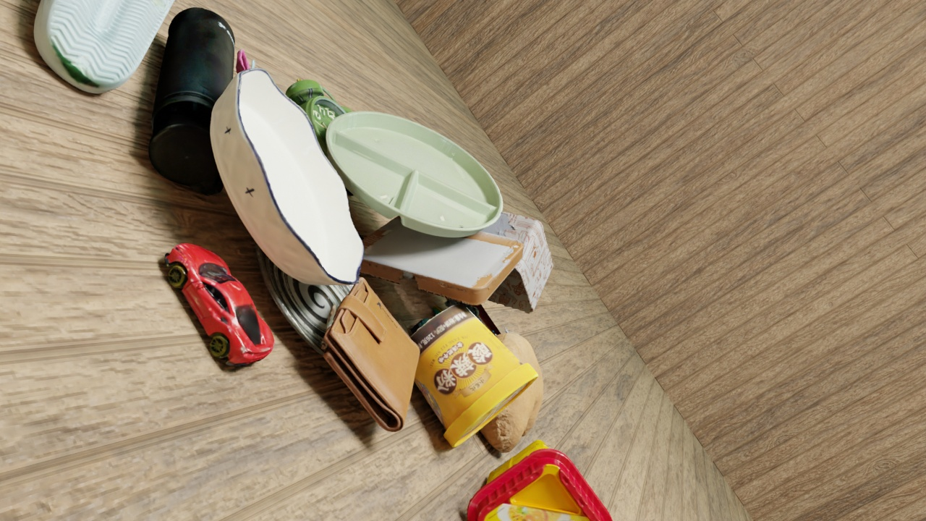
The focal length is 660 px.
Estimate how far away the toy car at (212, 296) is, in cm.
49.4
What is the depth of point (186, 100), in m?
0.608
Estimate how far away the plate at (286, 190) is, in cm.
59.4
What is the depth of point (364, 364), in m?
0.589
